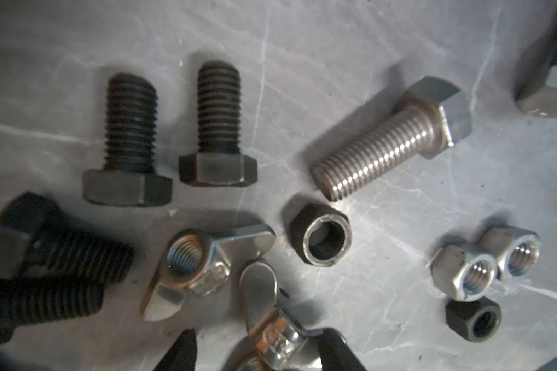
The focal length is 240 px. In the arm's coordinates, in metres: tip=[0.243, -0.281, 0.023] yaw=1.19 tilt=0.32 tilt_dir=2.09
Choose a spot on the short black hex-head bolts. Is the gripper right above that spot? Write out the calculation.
Short black hex-head bolts: pixel (127, 147)
Spot straight below the gripper: (257, 345)
Gap right in the picture ≈ -0.038 m
Gap up in the picture ≈ 0.071 m
Picture right, in the arm's axes = (cos(yaw), sin(yaw)) = (cos(1.19), sin(1.19)) = (0.372, 0.928)
Picture up, in the arm's axes = (-sin(yaw), cos(yaw)) = (-0.928, 0.372)
Move = gap right * picture right + gap up * picture up = -0.038 * (0.372, 0.928) + 0.071 * (-0.928, 0.372) = (-0.080, -0.009) m
Goal = tip + move = (0.243, -0.281) + (-0.080, -0.009) = (0.163, -0.290) m
Length of the move = sqrt((-0.080)^2 + (-0.009)^2) = 0.081 m
Lined up (within 0.02 m)? 0.081 >= 0.02, so no
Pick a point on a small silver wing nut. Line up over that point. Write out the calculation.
Small silver wing nut: pixel (260, 294)
Spot straight below the gripper: (257, 345)
Gap right in the picture ≈ 0.001 m
Gap up in the picture ≈ 0.018 m
Picture right, in the arm's axes = (cos(yaw), sin(yaw)) = (cos(1.19), sin(1.19)) = (0.372, 0.928)
Picture up, in the arm's axes = (-sin(yaw), cos(yaw)) = (-0.928, 0.372)
Move = gap right * picture right + gap up * picture up = 0.001 * (0.372, 0.928) + 0.018 * (-0.928, 0.372) = (-0.016, 0.008) m
Goal = tip + move = (0.243, -0.281) + (-0.016, 0.008) = (0.227, -0.273) m
Length of the move = sqrt((-0.016)^2 + 0.008^2) = 0.018 m
Lined up before the move (within 0.02 m)? 0.018 < 0.02, so yes
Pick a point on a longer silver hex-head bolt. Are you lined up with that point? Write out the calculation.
Longer silver hex-head bolt: pixel (396, 135)
Spot straight below the gripper: (257, 345)
Gap right in the picture ≈ 0.046 m
Gap up in the picture ≈ 0.076 m
Picture right, in the arm's axes = (cos(yaw), sin(yaw)) = (cos(1.19), sin(1.19)) = (0.372, 0.928)
Picture up, in the arm's axes = (-sin(yaw), cos(yaw)) = (-0.928, 0.372)
Move = gap right * picture right + gap up * picture up = 0.046 * (0.372, 0.928) + 0.076 * (-0.928, 0.372) = (-0.053, 0.071) m
Goal = tip + move = (0.243, -0.281) + (-0.053, 0.071) = (0.190, -0.210) m
Length of the move = sqrt((-0.053)^2 + 0.071^2) = 0.089 m
Lined up (within 0.02 m)? 0.089 >= 0.02, so no
